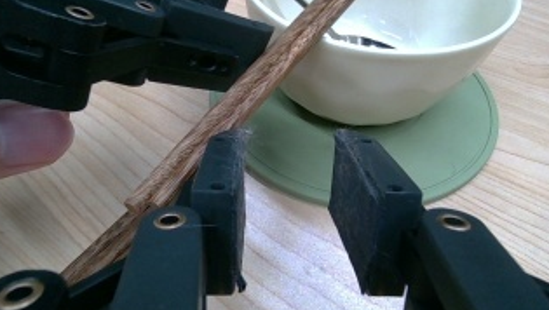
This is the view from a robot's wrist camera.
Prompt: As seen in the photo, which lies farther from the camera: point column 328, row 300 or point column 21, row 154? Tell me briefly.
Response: My answer is point column 328, row 300.

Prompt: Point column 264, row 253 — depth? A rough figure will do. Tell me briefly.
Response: Around 16 centimeters.

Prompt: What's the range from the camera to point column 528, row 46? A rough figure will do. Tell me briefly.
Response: Roughly 26 centimeters from the viewpoint.

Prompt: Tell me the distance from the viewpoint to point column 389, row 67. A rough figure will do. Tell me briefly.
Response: It's 14 centimeters away.

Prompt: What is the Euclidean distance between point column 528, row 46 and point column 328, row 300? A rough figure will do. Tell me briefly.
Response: About 23 centimeters apart.

